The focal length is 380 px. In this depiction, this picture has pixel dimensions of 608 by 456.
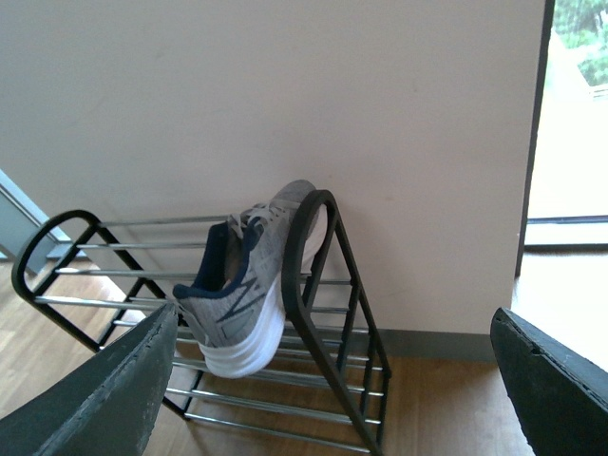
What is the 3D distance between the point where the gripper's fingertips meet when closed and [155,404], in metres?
0.05

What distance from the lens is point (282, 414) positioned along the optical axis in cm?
86.1

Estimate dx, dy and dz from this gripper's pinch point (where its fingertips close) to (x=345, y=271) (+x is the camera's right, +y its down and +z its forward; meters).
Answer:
(0.061, 0.043, 0.538)

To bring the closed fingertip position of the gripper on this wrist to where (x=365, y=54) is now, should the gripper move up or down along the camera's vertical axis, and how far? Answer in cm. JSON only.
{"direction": "up", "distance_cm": 21.7}

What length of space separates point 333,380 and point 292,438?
40.9 cm

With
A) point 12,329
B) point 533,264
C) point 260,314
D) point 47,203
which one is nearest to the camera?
point 260,314

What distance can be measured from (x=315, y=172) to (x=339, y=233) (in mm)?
93

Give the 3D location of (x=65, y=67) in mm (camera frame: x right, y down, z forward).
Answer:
(-333, -230, 522)

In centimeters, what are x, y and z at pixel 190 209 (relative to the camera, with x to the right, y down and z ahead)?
(-19.9, -4.0, 66.1)

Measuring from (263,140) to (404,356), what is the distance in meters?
0.62

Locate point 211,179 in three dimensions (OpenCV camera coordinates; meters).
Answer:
(-0.146, -0.084, 0.595)

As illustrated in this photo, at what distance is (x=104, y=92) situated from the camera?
534 millimetres

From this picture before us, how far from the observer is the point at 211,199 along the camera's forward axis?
630 mm

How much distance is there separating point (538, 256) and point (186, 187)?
2.910 feet

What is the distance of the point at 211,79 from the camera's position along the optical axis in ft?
1.56

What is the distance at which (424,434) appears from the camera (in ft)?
2.47

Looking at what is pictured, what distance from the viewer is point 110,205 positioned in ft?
2.36

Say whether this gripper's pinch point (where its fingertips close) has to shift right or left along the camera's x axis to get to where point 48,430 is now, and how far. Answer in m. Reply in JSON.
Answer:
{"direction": "left", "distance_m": 0.047}

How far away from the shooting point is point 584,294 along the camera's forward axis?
86.1 centimetres

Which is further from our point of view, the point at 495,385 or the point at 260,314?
the point at 495,385

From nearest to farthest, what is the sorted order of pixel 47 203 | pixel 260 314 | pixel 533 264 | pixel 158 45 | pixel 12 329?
pixel 260 314, pixel 158 45, pixel 47 203, pixel 533 264, pixel 12 329

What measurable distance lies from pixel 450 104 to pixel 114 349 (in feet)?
1.44

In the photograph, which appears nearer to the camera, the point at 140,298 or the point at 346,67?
the point at 346,67

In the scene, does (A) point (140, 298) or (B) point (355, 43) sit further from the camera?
(A) point (140, 298)

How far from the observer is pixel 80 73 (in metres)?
0.52

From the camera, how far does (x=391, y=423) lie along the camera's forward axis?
30.82 inches
